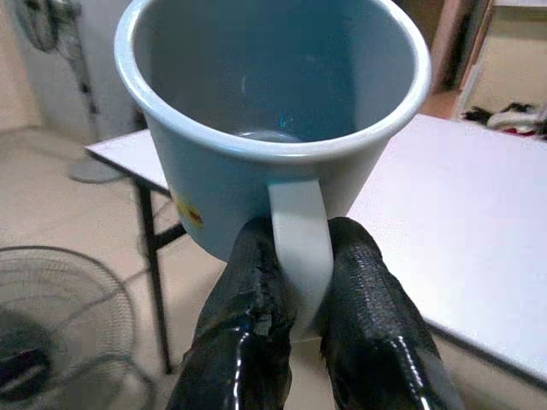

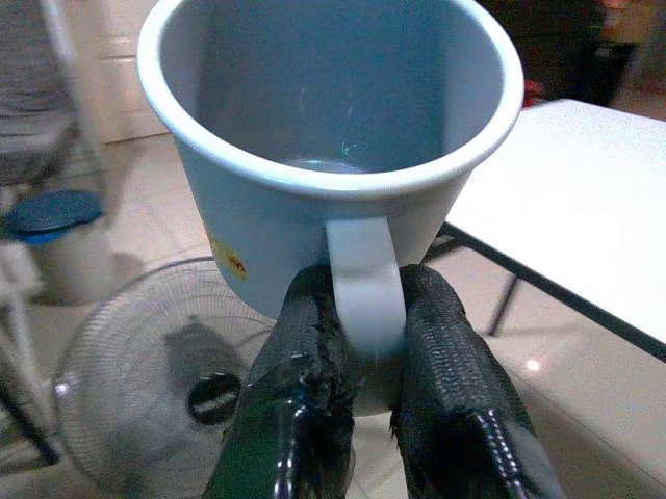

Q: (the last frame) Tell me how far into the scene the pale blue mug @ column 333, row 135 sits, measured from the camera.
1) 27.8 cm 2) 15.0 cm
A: 2
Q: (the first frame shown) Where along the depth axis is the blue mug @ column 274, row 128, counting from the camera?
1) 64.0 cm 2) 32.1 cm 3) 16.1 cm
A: 3
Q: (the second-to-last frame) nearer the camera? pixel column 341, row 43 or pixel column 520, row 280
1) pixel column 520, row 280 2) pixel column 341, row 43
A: 2
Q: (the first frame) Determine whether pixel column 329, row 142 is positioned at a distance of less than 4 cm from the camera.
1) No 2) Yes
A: 1
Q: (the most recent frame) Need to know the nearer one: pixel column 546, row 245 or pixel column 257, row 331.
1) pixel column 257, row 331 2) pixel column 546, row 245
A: 2
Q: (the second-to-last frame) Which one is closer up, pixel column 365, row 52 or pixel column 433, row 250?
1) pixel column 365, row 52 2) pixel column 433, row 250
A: 1
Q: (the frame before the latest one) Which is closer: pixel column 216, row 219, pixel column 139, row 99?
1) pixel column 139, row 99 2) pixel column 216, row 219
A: 1
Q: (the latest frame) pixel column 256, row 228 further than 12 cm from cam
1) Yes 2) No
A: 2
